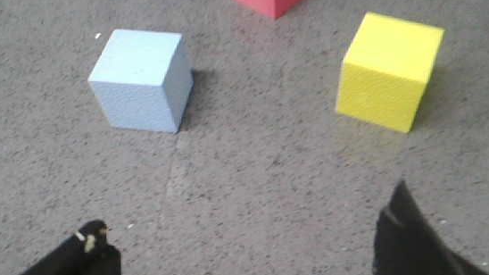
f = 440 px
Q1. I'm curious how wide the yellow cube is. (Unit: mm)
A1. 58 millimeters

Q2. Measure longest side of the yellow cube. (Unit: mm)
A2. 83 millimeters

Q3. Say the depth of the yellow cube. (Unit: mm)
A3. 322 millimeters

